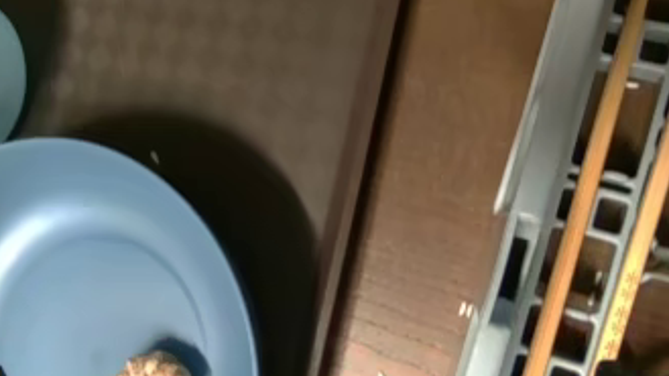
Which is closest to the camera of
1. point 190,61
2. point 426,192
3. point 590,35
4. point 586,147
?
point 590,35

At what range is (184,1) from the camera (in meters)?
0.320

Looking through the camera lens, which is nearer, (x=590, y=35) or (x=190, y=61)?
(x=590, y=35)

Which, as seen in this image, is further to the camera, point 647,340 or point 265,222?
point 265,222

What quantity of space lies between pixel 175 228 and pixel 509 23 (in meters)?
0.171

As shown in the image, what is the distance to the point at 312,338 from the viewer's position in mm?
291

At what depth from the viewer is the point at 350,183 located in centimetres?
29.1

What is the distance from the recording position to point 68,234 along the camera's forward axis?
320 millimetres

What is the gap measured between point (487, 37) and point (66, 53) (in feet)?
0.690

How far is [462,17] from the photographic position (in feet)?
0.946

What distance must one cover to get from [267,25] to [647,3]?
16.0 centimetres

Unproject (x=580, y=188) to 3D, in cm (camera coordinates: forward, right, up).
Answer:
(25.2, 9.2, 0.0)

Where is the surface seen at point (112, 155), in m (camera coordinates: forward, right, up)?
(0.276, -0.094, 0.014)

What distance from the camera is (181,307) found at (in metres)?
0.304

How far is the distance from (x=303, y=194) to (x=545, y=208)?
0.135 meters

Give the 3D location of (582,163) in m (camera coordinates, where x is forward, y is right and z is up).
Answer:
(0.255, 0.094, 0.009)

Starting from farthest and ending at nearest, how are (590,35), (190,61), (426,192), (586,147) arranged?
1. (190,61)
2. (426,192)
3. (586,147)
4. (590,35)

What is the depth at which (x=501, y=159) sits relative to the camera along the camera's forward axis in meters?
0.280

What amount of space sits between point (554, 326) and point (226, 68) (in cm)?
18.2

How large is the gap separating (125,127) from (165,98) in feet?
0.084

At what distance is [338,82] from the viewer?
0.298 meters

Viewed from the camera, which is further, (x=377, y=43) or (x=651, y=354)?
(x=377, y=43)

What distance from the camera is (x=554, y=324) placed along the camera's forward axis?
25.0 centimetres
